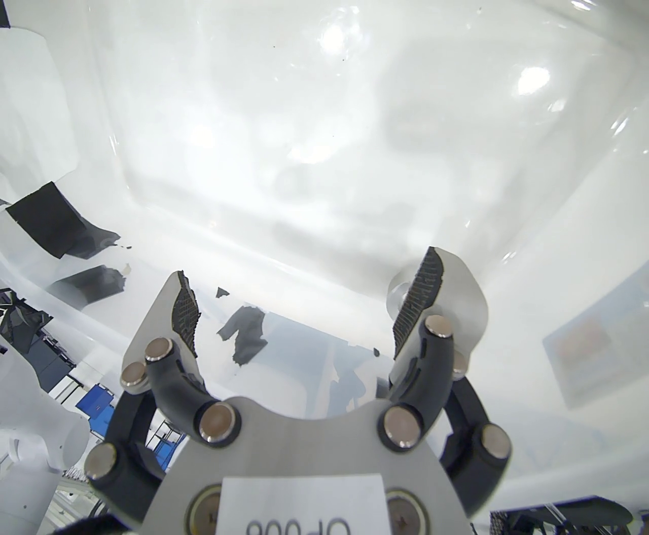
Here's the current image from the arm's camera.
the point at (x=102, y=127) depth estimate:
0.164 meters
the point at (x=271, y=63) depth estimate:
0.109 meters
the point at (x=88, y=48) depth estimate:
0.130 meters
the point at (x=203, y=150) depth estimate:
0.150 meters
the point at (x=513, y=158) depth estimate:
0.101 meters
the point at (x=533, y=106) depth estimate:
0.087 meters
